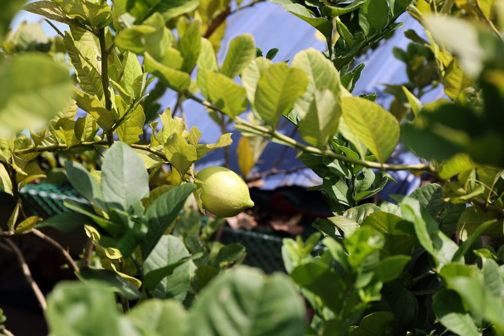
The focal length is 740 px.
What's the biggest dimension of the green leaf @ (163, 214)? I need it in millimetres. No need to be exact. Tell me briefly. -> Around 103 millimetres long.
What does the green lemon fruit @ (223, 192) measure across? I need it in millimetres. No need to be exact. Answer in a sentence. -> It measures about 72 millimetres.
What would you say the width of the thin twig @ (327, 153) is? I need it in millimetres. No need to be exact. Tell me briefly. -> Close to 8 millimetres.
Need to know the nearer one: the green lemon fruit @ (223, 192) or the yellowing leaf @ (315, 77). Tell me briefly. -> Looks like the yellowing leaf.
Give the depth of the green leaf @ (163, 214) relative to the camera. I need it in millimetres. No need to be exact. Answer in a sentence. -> I'd estimate 902 millimetres.
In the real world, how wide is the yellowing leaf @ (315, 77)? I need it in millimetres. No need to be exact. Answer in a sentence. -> It measures about 59 millimetres.
